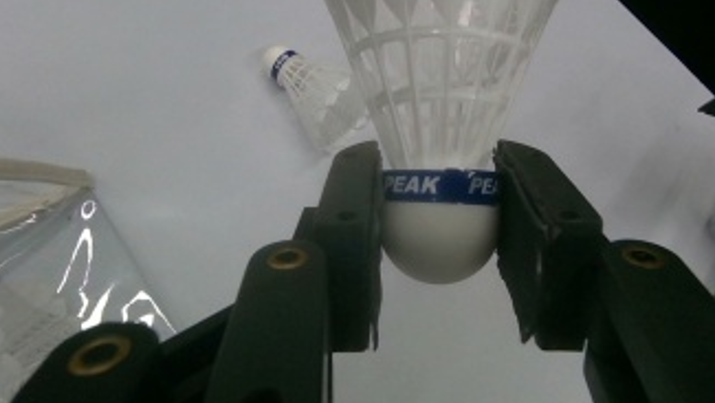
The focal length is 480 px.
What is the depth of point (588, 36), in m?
0.477
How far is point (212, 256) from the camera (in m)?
0.282
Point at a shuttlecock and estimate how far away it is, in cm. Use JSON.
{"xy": [324, 97], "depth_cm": 29.3}
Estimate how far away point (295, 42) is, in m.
0.362
